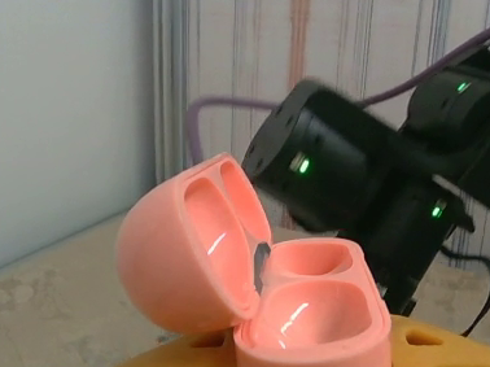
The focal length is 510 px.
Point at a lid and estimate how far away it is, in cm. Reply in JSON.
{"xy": [192, 235], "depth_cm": 6.7}
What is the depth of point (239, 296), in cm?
7.0
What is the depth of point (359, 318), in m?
0.069
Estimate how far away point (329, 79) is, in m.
0.826
